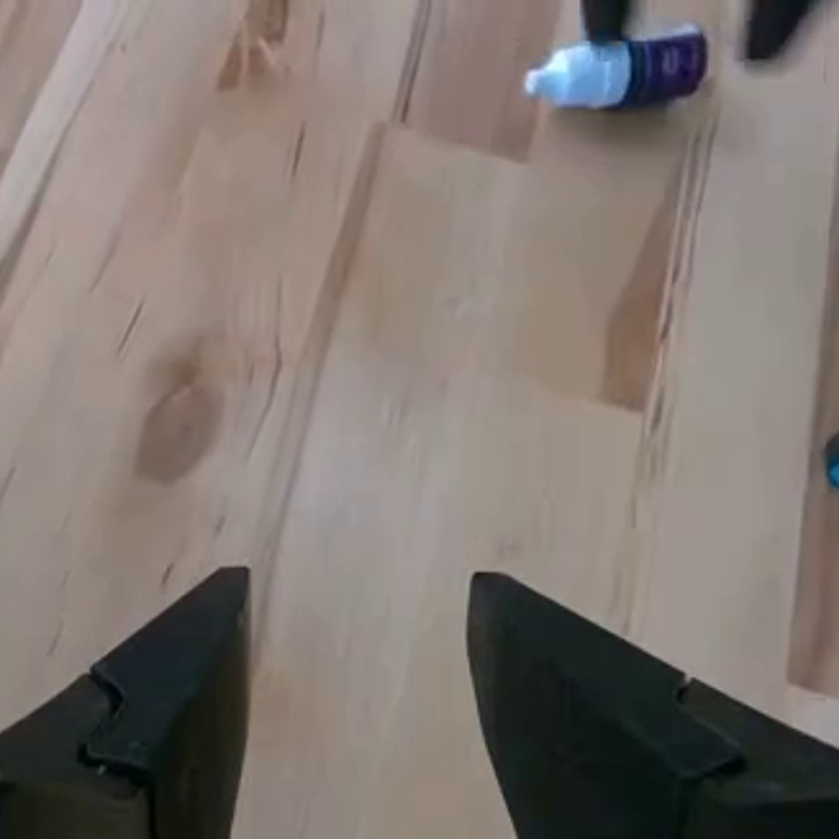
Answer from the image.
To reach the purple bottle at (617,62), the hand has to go right.
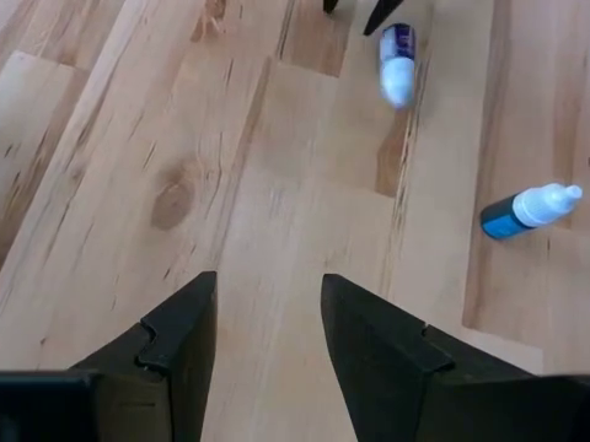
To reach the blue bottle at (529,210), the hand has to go right.
